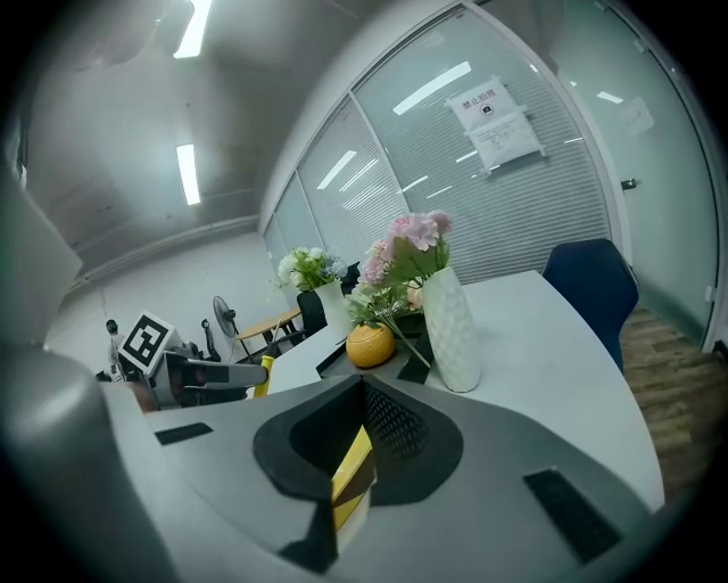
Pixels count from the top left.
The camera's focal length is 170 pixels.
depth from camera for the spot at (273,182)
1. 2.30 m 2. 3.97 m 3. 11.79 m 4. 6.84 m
1. 2.30 m
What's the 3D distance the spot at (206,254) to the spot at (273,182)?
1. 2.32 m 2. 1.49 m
1. 2.32 m
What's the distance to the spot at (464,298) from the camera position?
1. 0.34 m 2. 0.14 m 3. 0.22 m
3. 0.22 m
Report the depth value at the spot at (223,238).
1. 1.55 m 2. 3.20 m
2. 3.20 m
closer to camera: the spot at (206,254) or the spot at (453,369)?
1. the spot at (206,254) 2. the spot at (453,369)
2. the spot at (453,369)
